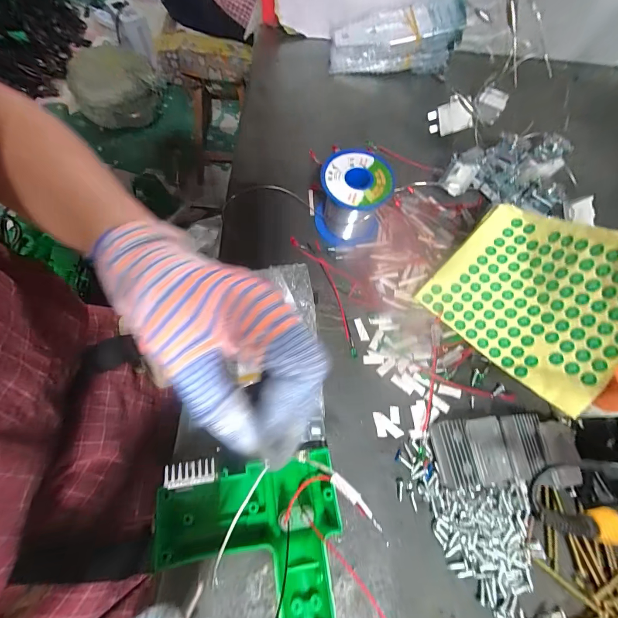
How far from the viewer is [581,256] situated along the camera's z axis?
0.256m

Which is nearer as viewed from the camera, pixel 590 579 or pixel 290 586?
pixel 290 586

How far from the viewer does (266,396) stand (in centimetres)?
14.9

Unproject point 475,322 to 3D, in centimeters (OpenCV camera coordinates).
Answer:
(14.9, 1.2, 29.2)

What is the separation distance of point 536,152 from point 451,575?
41.5 cm

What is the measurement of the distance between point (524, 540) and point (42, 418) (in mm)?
352

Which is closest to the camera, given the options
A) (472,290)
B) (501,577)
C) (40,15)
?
(501,577)

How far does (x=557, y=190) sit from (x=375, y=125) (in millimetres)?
226

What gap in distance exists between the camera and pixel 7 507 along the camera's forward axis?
18.8cm

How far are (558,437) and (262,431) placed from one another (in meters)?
0.249

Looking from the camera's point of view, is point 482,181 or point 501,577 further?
point 482,181

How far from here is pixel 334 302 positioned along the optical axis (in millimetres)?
304

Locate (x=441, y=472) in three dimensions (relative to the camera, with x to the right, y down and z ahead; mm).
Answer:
(102, 125, 251)

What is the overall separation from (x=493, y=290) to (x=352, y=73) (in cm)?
34.5

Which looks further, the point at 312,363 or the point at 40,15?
the point at 40,15

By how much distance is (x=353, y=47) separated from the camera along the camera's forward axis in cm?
41.4

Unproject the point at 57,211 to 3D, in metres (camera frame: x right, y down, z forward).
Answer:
(-0.159, -0.062, 0.207)

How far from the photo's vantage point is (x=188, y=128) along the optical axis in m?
1.541

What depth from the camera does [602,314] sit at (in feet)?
0.786

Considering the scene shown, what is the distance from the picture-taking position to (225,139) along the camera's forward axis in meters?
1.462

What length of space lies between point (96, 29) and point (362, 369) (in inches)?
99.17

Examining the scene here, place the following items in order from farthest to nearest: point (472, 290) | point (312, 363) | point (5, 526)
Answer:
point (472, 290)
point (5, 526)
point (312, 363)

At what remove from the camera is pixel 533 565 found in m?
0.236
